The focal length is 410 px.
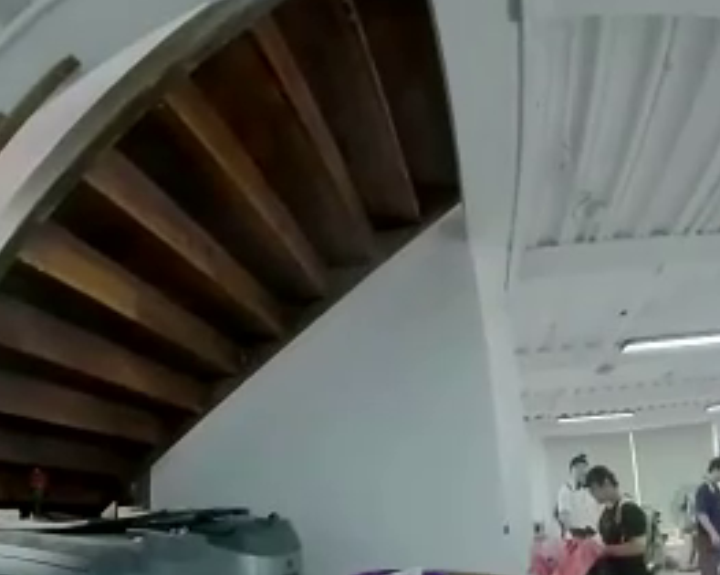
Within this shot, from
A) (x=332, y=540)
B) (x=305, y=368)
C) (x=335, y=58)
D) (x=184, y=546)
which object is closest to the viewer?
(x=184, y=546)

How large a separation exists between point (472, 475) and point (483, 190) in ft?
3.84

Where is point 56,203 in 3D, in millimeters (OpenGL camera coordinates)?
(-733, 254, -915)

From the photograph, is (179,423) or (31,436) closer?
(31,436)

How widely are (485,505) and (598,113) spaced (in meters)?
1.68

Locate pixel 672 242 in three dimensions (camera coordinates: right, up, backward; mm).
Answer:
(1920, 393, -2400)

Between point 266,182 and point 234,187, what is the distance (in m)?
0.22

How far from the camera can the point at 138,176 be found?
112.7cm

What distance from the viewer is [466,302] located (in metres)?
1.88

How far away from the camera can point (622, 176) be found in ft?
6.59

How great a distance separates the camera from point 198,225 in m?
1.39

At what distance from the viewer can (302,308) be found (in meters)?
1.98

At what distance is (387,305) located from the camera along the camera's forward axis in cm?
192.4

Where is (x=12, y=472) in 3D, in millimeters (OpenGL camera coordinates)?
(-1549, -709, -1336)

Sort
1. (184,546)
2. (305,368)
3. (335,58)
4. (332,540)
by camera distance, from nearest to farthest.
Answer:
(184,546), (335,58), (332,540), (305,368)

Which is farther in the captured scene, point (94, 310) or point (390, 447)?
point (390, 447)

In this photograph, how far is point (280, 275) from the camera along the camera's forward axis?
1.76m

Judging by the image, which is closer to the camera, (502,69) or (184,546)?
(184,546)

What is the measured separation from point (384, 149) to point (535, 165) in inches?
23.33

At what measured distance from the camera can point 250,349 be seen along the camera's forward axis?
1951 mm

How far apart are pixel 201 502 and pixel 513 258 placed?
2023 millimetres

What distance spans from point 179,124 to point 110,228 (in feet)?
1.19

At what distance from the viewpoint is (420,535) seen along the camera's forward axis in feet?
4.78
